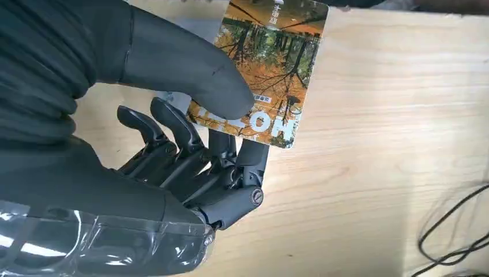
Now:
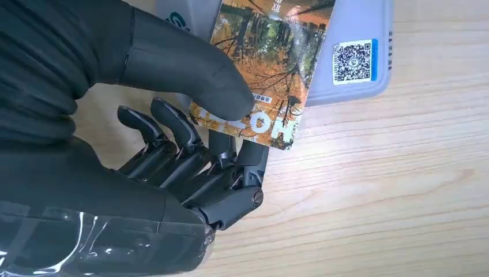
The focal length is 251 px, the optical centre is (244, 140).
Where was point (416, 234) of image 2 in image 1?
[313, 212]
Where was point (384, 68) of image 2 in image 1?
hidden
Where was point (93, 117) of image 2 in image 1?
[81, 119]
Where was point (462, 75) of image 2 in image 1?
[341, 110]
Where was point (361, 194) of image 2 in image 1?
[279, 184]
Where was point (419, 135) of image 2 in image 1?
[316, 146]
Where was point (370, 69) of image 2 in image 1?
hidden
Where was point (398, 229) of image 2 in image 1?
[303, 209]
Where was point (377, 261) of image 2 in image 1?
[289, 232]
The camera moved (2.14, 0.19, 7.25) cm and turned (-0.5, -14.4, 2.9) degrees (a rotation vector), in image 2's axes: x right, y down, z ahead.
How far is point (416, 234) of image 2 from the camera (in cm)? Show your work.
Match in image 1: (313, 212)
Lens distortion: small
Corrected for the turn = (313, 212) rotated by (0.5, 14.4, -2.9) degrees = (391, 212)
Shift in x = 391 - 416 = -25 px
Pixels from centre = 391 - 244 = 147 px
Depth = (focal length * move right - pixels from centre * move ahead) / shift = (251 * 2.14 - 147 * 7.25) / (-25) = (537.14 - 1065.75) / (-25) = -528.61 / (-25) = 21.1 cm
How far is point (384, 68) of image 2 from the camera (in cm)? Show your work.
Match in image 1: hidden, so can't triangulate
Estimated depth ~ 14.4 cm
